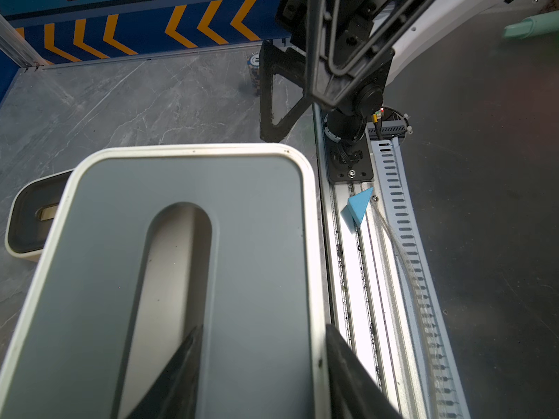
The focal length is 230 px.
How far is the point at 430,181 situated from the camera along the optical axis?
1.263 feet

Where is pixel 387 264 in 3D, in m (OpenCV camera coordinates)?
(0.151, 0.073, 0.344)

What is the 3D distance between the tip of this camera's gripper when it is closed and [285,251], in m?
0.034

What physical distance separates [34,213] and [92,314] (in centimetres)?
37.2

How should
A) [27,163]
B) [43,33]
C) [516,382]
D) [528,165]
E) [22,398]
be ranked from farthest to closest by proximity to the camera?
[43,33] > [27,163] > [528,165] > [516,382] > [22,398]

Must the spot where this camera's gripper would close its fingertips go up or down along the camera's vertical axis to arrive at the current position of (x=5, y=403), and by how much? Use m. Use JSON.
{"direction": "down", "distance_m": 0.019}

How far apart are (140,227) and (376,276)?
0.317 m

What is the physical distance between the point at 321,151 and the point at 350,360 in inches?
14.49

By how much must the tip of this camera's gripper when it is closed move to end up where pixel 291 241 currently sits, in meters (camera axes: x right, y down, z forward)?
(0.011, -0.036, 0.006)

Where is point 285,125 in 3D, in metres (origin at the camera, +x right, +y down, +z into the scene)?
(0.004, -0.067, 0.201)

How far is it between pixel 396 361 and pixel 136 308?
322mm

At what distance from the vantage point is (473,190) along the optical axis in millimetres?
376

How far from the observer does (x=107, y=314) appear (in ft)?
0.302

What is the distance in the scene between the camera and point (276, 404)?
8.1cm

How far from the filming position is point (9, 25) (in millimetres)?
511

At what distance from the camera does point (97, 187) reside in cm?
11.1

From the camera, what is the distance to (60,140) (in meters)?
0.455

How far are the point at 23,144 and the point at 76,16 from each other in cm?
30.6

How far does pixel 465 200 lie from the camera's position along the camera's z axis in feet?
1.219

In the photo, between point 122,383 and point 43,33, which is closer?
point 122,383

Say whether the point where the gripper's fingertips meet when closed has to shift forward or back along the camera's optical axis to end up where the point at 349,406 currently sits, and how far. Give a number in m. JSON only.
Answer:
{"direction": "back", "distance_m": 0.026}

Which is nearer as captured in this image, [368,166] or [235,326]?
[235,326]

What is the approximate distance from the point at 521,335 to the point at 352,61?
0.387 m

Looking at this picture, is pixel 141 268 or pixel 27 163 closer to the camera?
pixel 141 268

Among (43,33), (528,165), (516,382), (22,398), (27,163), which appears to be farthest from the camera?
(43,33)

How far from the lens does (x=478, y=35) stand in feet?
1.610

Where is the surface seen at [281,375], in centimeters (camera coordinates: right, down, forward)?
(0.0, 5.5, 8.4)
